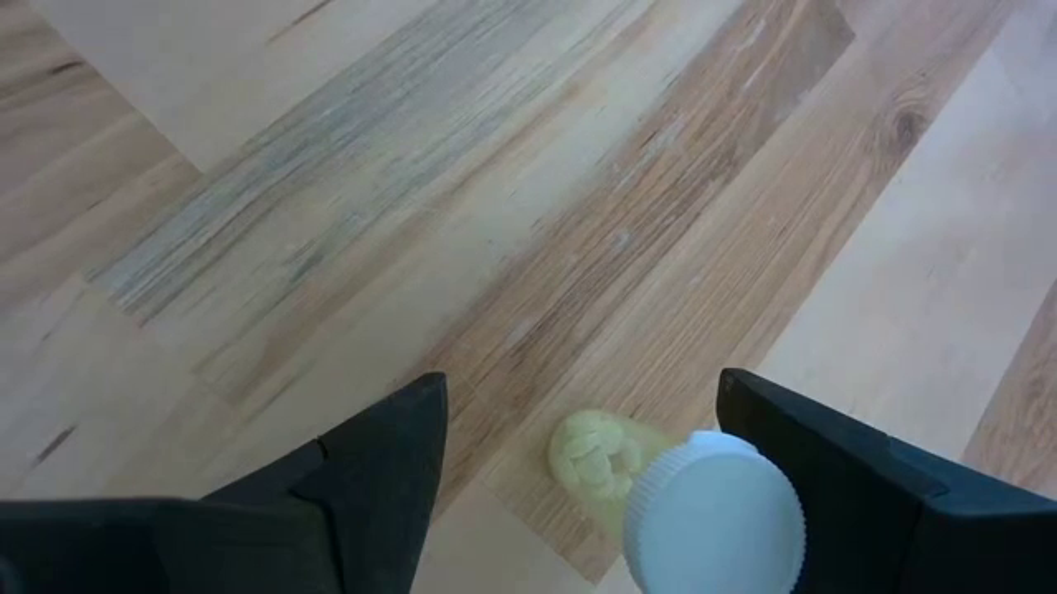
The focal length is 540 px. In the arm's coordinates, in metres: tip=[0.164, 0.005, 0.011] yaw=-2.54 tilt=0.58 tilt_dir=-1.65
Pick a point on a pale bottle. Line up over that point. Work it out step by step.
Pale bottle: pixel (715, 507)
Where the gripper would land: (538, 387)
Offset right in the image ≈ -0.002 m
Offset up in the image ≈ -0.011 m
Image right, in the arm's axes = (cos(yaw), sin(yaw)) = (cos(-2.54), sin(-2.54)) = (-0.824, -0.566)
Image up, in the arm's axes = (-sin(yaw), cos(yaw)) = (0.566, -0.824)
Move = offset right × image right + offset up × image up = -0.002 × (-0.824, -0.566) + (-0.011) × (0.566, -0.824) = (-0.005, 0.010) m
Target = tip + move = (0.164, 0.005) + (-0.005, 0.010) = (0.159, 0.015) m
Length of the move = √((-0.005)² + 0.010²) = 0.011 m
Lined up before the move (within 0.02 m)? 0.011 < 0.02, so yes
